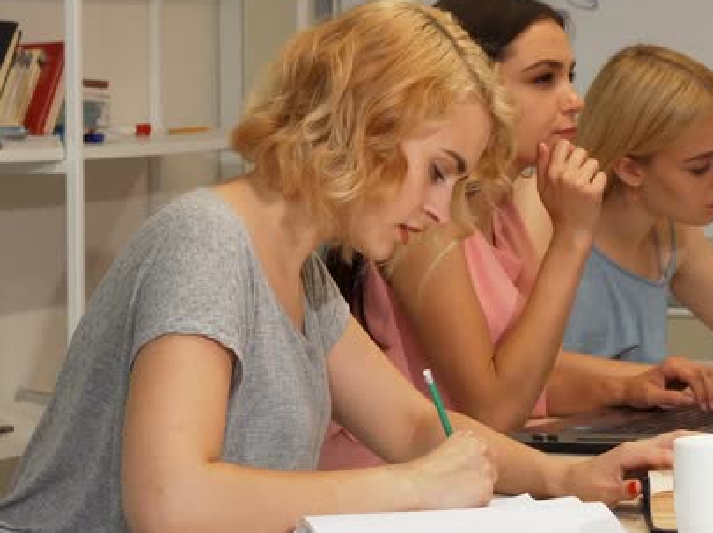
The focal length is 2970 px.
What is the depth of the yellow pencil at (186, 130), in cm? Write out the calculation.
Edges: (167, 131), (210, 128)
Actual span across the view: about 8.4 cm
Apparent span = sqrt((210 - 167)^2 + (131 - 128)^2) = 43 px
Depth = focal length * actual span / apparent span = 2970 * 8.4 / 43 = 580.2 cm
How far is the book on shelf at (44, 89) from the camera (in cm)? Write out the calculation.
Edges: (43, 42), (44, 135)
Actual span across the view: about 14.6 cm
Apparent span = sqrt((44 - 43)^2 + (135 - 42)^2) = 93 px
Depth = focal length * actual span / apparent span = 2970 * 14.6 / 93 = 466.3 cm
